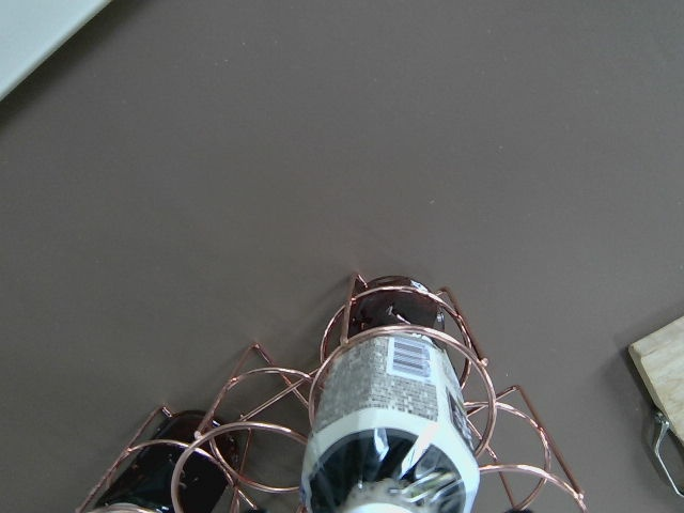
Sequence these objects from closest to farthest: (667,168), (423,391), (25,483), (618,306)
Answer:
(423,391) < (667,168) < (618,306) < (25,483)

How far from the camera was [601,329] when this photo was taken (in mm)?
353

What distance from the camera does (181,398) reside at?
1.198 ft

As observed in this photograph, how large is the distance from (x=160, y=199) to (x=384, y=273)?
153 millimetres

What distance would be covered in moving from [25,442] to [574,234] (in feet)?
1.409

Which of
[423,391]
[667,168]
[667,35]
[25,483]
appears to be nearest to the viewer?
[423,391]

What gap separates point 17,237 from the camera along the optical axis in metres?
0.322

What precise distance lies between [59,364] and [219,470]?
0.458ft

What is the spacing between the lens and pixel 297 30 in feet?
0.935

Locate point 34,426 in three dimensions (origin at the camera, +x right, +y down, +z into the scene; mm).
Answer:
(-233, 130, 371)

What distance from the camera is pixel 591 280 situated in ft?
1.115

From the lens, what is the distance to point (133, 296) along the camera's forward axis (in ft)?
1.108

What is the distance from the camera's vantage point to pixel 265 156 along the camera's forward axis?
0.308 metres

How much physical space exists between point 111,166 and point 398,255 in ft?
0.627

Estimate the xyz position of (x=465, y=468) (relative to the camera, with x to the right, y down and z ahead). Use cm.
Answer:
(4.2, 7.4, 17.0)

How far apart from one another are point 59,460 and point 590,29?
475 millimetres

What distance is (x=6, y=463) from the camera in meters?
0.382

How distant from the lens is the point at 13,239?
12.71 inches

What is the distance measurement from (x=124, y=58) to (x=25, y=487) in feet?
1.118

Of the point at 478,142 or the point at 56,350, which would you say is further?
the point at 56,350

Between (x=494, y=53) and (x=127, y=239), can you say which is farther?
(x=127, y=239)

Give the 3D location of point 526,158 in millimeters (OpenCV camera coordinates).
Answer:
(115, -61, 311)

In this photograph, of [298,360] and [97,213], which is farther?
[298,360]
